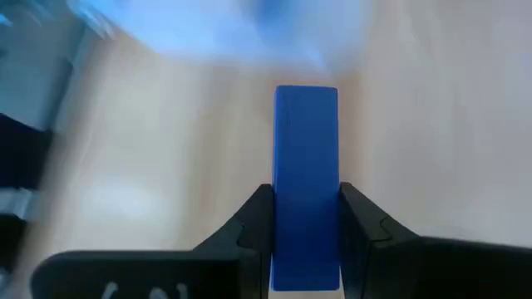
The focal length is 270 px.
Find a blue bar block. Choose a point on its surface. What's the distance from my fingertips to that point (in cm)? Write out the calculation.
Where the fingertips would meet: pixel (296, 197), depth ≈ 10.9 cm
Blue bar block: pixel (305, 260), depth ≈ 8.2 cm
Forward = object depth - fingertip depth = 8.2 - 10.9 = -2.7 cm
Right of the fingertips ≈ 0.0 cm
Down from the fingertips ≈ 1.4 cm
Distance = sqrt(forward^2 + right^2 + down^2) = sqrt((-2.7)^2 + 0.0^2 + 1.4^2) = 3.0 cm
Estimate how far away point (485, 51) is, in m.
0.151
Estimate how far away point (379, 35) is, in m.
0.173
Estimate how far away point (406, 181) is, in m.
0.145
